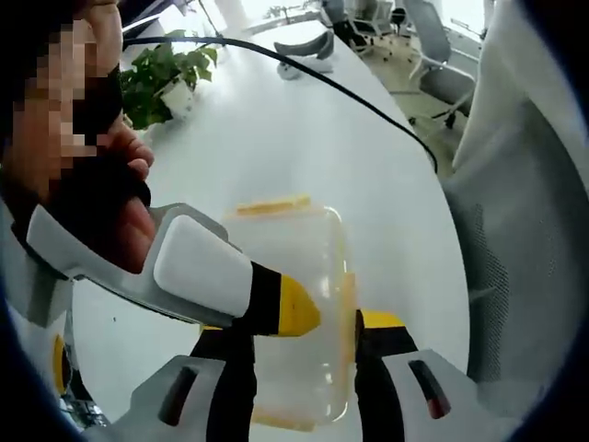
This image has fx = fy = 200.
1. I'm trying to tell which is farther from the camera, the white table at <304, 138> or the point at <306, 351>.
the white table at <304, 138>
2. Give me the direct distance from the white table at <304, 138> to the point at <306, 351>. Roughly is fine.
roughly 11 in
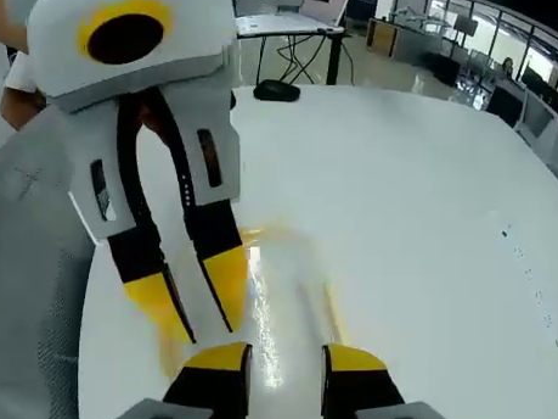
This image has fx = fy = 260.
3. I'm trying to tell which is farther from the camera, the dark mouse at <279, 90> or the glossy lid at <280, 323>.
the dark mouse
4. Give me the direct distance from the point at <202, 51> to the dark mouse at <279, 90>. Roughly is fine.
roughly 18 in
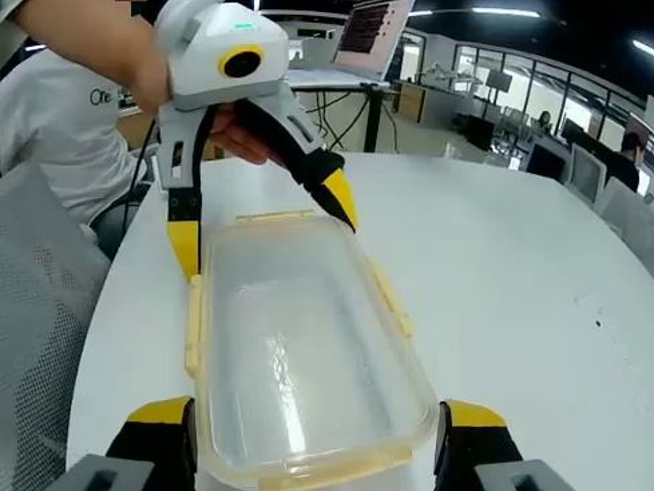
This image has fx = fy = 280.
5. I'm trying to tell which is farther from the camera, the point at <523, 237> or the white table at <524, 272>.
the point at <523, 237>
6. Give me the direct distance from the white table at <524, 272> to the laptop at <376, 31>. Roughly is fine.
roughly 24 in
